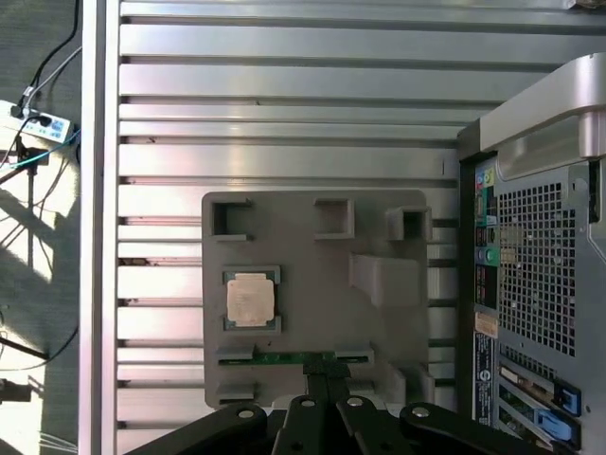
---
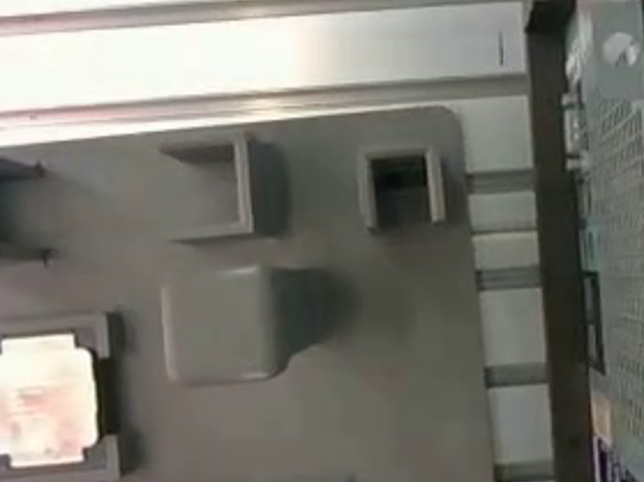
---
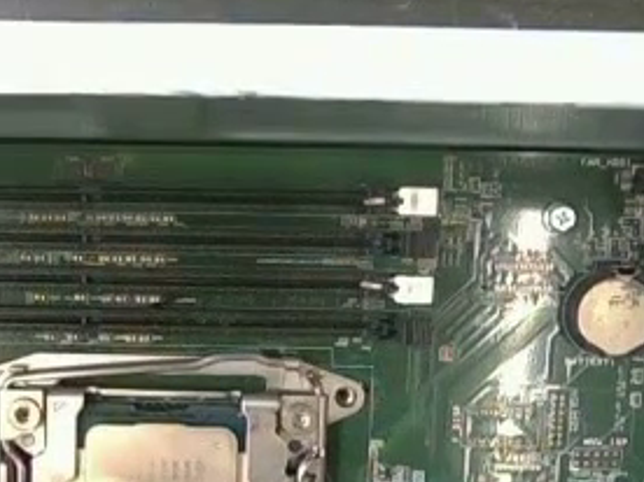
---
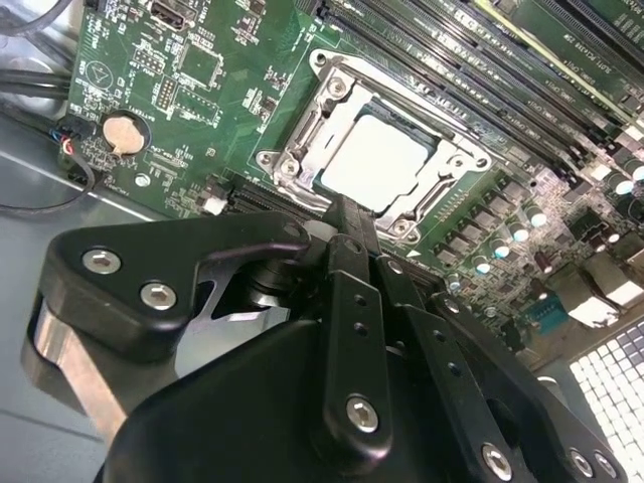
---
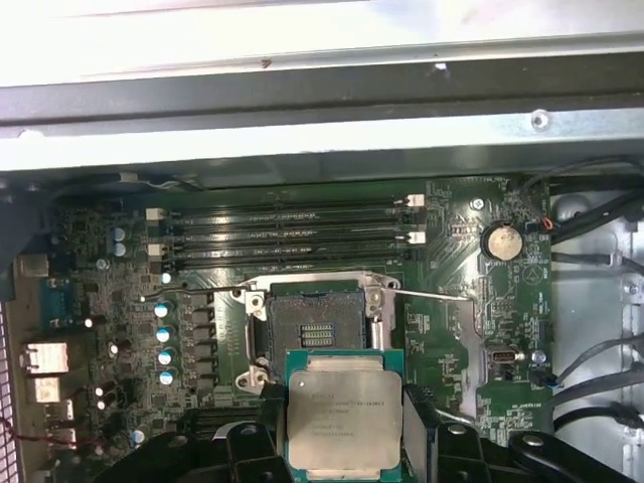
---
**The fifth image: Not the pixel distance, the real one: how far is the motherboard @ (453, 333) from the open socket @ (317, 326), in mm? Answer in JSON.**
{"result_mm": 83}

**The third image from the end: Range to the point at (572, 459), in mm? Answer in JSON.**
{"result_mm": 250}

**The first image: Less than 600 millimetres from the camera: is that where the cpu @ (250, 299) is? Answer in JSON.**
{"result": true}

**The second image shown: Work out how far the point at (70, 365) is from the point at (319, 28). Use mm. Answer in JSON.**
{"result_mm": 166}

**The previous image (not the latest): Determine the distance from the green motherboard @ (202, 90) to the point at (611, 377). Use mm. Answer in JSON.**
{"result_mm": 259}

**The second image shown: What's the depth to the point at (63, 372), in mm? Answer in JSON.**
{"result_mm": 371}

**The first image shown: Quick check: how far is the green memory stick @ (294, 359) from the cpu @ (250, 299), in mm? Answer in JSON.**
{"result_mm": 71}

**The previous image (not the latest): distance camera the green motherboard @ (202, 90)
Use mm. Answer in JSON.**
{"result_mm": 188}

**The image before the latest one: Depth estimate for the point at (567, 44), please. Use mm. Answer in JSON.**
{"result_mm": 167}

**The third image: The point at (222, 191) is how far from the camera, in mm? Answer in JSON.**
{"result_mm": 234}

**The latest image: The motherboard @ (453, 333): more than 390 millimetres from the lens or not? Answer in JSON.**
{"result": false}

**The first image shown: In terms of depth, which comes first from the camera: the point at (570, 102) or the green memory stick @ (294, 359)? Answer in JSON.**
{"result": "point at (570, 102)"}

